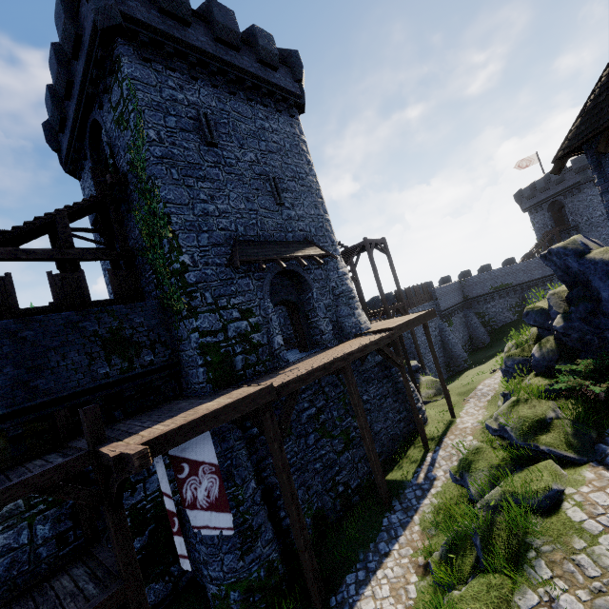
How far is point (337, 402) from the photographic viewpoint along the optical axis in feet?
45.5

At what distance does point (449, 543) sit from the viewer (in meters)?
7.48

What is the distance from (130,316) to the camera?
11320mm

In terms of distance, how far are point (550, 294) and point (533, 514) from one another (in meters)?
8.93

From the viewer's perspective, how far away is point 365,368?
51.7ft

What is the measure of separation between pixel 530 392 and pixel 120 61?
1897 cm

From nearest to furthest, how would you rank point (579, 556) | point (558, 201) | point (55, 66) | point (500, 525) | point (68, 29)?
point (579, 556), point (500, 525), point (68, 29), point (55, 66), point (558, 201)

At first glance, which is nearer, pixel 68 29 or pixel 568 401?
pixel 568 401

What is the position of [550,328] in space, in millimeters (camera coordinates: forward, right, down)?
(11609, 9378, 925)

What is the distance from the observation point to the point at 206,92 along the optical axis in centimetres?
1374

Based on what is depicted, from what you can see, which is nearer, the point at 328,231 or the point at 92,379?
the point at 92,379

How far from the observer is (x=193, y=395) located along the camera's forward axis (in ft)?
37.3

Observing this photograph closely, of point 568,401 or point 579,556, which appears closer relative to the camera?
point 579,556

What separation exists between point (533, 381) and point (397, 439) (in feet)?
23.1

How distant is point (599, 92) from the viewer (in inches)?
363

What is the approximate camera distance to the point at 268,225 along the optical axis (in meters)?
14.4

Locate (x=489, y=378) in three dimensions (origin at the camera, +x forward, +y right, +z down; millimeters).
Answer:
(20578, 12508, 4984)

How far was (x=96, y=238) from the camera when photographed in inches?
690

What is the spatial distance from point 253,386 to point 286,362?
3.68m

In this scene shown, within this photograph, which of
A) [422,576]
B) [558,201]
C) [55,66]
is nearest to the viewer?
[422,576]

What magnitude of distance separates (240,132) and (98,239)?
10.1 meters

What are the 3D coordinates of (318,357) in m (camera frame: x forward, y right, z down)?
(12.66, 0.57, 2.20)

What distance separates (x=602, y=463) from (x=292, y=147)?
58.4 ft
